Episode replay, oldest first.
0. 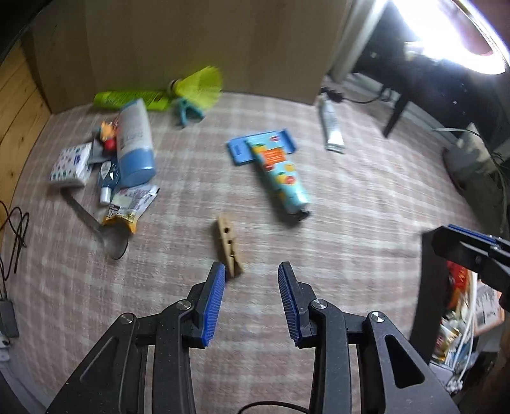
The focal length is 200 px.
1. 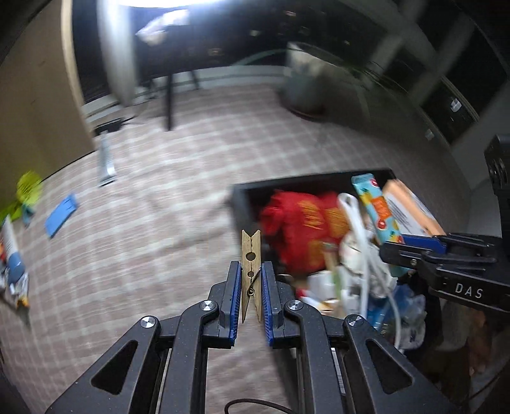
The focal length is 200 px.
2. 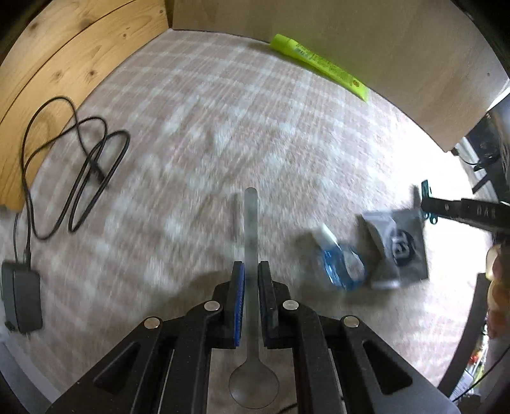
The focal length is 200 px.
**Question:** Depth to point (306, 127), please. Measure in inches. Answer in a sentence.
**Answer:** The picture puts point (306, 127) at a depth of 6.4in.

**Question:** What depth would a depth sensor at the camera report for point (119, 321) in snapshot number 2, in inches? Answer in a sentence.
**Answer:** Relative to the camera, point (119, 321) in snapshot number 2 sits at a depth of 4.1in.

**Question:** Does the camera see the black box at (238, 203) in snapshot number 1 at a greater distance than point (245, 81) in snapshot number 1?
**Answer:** no

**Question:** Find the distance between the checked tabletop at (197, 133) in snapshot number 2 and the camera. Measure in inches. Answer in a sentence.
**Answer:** The distance from the camera to the checked tabletop at (197, 133) in snapshot number 2 is 5.8in.

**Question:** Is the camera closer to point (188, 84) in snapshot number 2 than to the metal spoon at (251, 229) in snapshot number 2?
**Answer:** no

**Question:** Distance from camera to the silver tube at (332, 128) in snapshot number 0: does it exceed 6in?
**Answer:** yes

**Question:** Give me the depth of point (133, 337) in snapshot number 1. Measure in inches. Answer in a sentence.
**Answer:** The scene depth at point (133, 337) in snapshot number 1 is 2.0in.

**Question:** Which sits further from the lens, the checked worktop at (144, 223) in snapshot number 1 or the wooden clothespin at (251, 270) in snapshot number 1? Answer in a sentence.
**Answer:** Between the wooden clothespin at (251, 270) in snapshot number 1 and the checked worktop at (144, 223) in snapshot number 1, the more distant from the lens is the checked worktop.

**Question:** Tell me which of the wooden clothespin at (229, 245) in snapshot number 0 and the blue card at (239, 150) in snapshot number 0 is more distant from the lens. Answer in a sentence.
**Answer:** Of the wooden clothespin at (229, 245) in snapshot number 0 and the blue card at (239, 150) in snapshot number 0, the one farther from the camera is the blue card.

